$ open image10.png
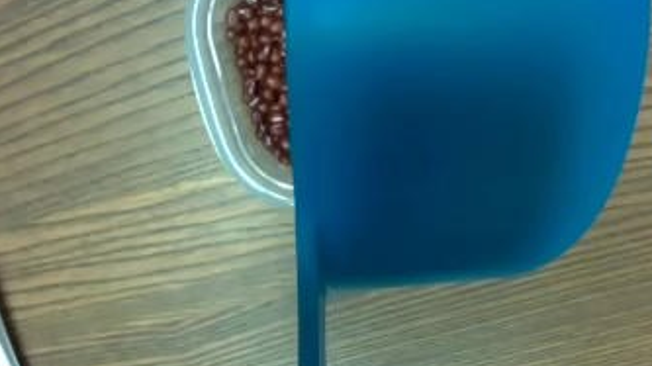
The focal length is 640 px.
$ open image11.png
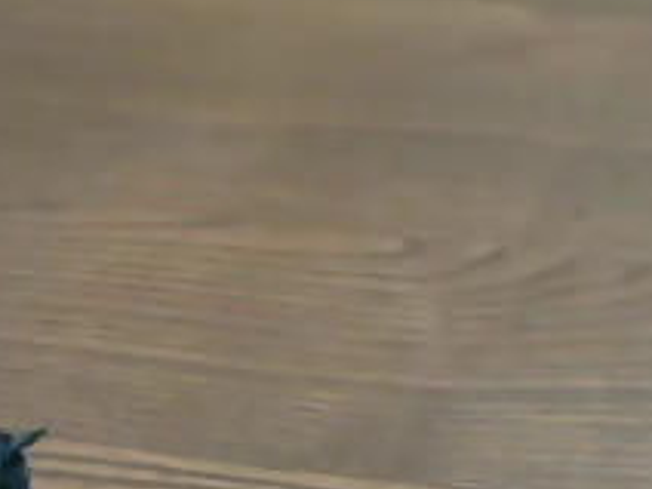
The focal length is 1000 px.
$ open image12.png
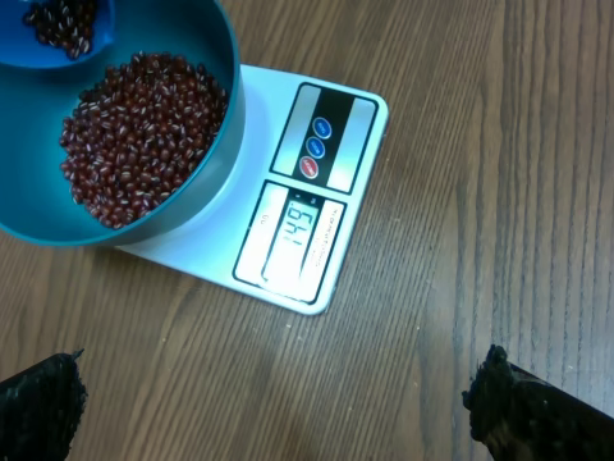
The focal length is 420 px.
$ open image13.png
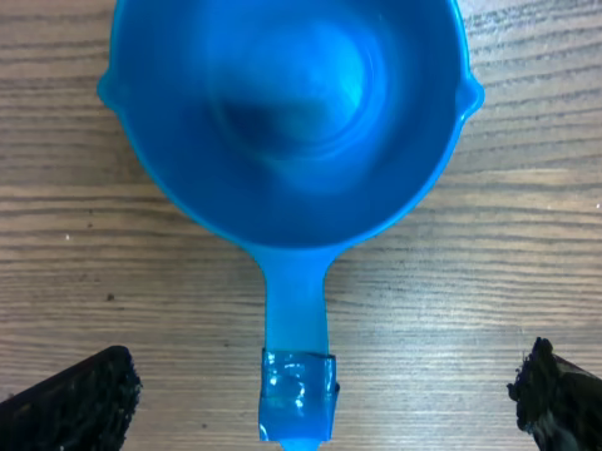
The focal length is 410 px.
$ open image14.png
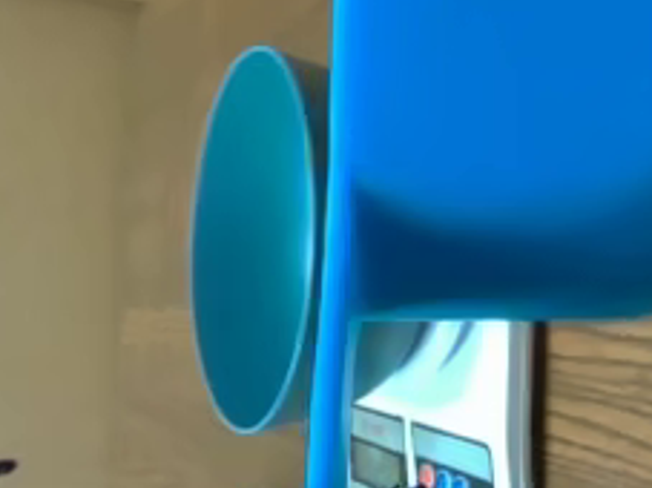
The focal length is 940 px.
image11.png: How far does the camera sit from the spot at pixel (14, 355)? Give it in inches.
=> 14.4
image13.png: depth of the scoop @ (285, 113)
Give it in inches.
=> 5.8
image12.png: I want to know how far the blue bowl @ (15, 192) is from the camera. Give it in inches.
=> 9.2
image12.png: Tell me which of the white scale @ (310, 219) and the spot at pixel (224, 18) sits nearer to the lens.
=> spot at pixel (224, 18)
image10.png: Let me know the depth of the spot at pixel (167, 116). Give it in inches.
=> 13.1
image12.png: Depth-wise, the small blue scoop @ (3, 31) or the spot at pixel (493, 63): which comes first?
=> small blue scoop @ (3, 31)
